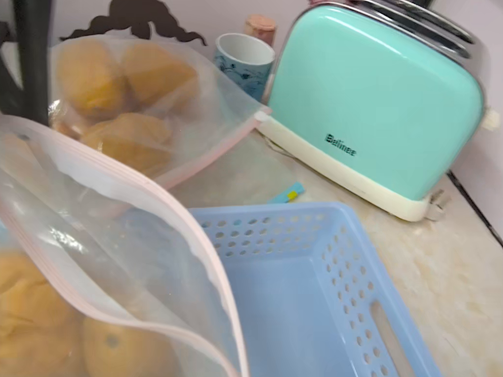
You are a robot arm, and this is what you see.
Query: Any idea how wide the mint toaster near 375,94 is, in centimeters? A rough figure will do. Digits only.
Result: 24
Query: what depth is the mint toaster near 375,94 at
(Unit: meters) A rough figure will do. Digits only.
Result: 0.38
